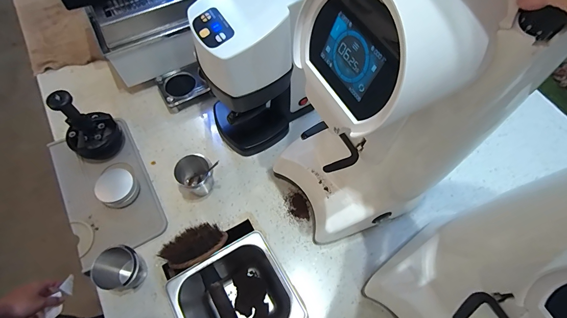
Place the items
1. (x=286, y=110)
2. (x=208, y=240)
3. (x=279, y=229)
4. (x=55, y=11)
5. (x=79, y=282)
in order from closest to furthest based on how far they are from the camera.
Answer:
(x=208, y=240)
(x=279, y=229)
(x=286, y=110)
(x=55, y=11)
(x=79, y=282)

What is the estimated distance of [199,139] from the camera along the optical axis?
604 millimetres

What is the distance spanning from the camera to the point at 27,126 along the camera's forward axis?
1.472m

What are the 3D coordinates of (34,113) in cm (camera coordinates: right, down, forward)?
(-122.9, -22.4, 150.2)

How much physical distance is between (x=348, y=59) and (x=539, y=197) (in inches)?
9.82

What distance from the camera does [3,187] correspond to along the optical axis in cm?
135.0

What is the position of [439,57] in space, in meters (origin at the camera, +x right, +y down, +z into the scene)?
(0.103, -0.067, 0.201)

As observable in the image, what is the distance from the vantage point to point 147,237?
1.681 feet

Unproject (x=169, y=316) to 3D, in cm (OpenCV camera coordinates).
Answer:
(-17.3, 24.0, 46.2)

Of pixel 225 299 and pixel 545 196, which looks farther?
pixel 225 299

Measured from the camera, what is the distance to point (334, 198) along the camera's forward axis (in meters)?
0.476

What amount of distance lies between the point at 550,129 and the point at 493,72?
1.847ft

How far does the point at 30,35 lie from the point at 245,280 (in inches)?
28.82

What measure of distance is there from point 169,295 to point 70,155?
12.84 inches

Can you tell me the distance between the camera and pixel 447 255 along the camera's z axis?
0.415 meters

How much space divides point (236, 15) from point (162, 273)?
0.410 meters

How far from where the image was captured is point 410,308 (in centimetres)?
43.2

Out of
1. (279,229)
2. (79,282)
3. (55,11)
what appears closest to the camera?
(279,229)

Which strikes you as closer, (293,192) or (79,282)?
(293,192)

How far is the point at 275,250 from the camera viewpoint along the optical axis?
1.685ft

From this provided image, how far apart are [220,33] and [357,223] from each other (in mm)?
335

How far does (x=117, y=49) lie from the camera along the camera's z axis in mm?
546

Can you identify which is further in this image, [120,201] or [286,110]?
[286,110]
